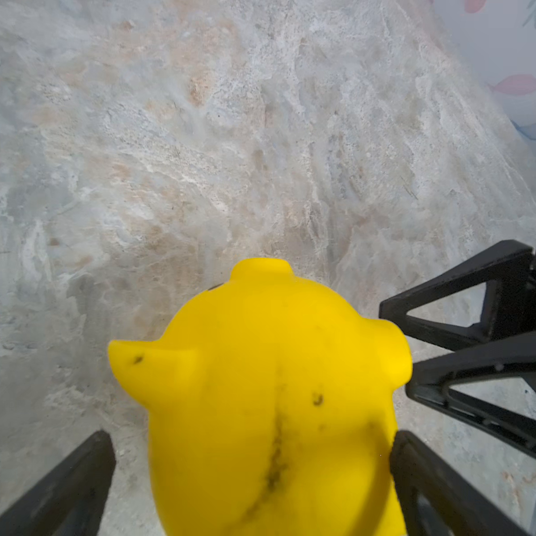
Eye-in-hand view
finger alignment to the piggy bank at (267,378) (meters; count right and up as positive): [0.00, 0.02]
